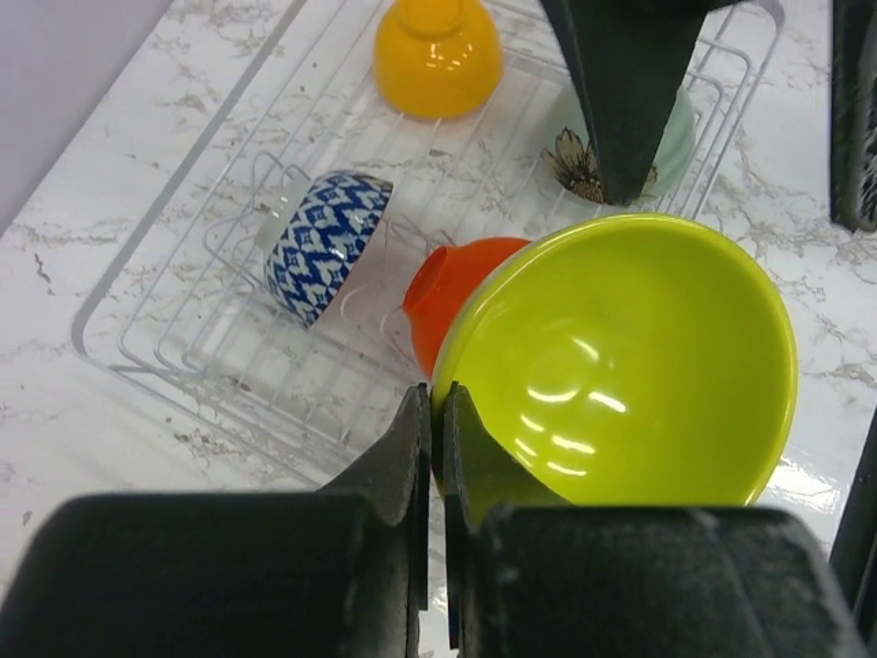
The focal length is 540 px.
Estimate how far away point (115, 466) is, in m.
0.409
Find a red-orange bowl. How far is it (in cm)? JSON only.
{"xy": [452, 294], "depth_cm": 29.8}
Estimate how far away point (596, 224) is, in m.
0.138
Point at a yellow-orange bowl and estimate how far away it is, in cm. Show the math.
Location: (439, 56)
Edges: (374, 60), (503, 60)
Apparent size = 503 − 374 = 129 px
Real size ≈ 10.5 cm
Depth = focal length × real size ÷ apparent size = 540 × 10.5 ÷ 129 = 44.0 cm
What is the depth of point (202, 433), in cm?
41.1
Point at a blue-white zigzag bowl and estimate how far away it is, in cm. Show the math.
Location: (326, 246)
Edges: (277, 300), (352, 171)
Apparent size = √((352 − 277)² + (300 − 171)²) = 149 px
Real size ≈ 9.3 cm
Depth = focal length × real size ÷ apparent size = 540 × 9.3 ÷ 149 = 33.7 cm
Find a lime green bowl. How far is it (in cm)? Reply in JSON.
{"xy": [631, 362], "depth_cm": 18.1}
